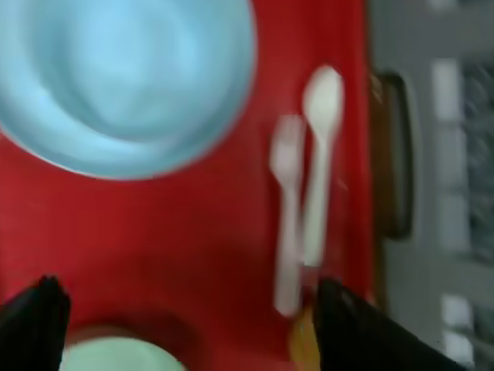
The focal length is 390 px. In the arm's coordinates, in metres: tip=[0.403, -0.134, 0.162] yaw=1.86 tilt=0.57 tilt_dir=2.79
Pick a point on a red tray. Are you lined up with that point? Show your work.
Red tray: at (155, 247)
Spot straight below the gripper: (97, 207)
Gap right in the picture ≈ 0.040 m
Gap up in the picture ≈ -0.030 m
Picture right, in the arm's axes = (cos(yaw), sin(yaw)) = (cos(1.86), sin(1.86)) = (-0.285, 0.958)
Picture up, in the arm's axes = (-sin(yaw), cos(yaw)) = (-0.958, -0.285)
Move = gap right × picture right + gap up × picture up = 0.040 × (-0.285, 0.958) + (-0.030) × (-0.958, -0.285) = (0.017, 0.047) m
Target = tip + move = (0.403, -0.134) + (0.017, 0.047) = (0.420, -0.087) m
Length of the move = √(0.017² + 0.047²) = 0.050 m
Lined up (within 0.02 m)? 0.050 ≥ 0.02, so no
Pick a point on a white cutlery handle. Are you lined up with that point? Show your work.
White cutlery handle: at (315, 211)
Spot straight below the gripper: (97, 207)
Gap right in the picture ≈ 0.171 m
Gap up in the picture ≈ -0.009 m
Picture right, in the arm's axes = (cos(yaw), sin(yaw)) = (cos(1.86), sin(1.86)) = (-0.285, 0.958)
Picture up, in the arm's axes = (-sin(yaw), cos(yaw)) = (-0.958, -0.285)
Move = gap right × picture right + gap up × picture up = 0.171 × (-0.285, 0.958) + (-0.009) × (-0.958, -0.285) = (-0.040, 0.166) m
Target = tip + move = (0.403, -0.134) + (-0.040, 0.166) = (0.363, 0.032) m
Length of the move = √((-0.040)² + 0.166²) = 0.171 m
Lined up (within 0.02 m)? 0.171 ≥ 0.02, so no
